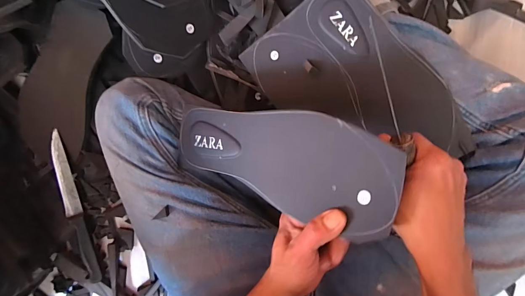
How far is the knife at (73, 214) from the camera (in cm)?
50.3
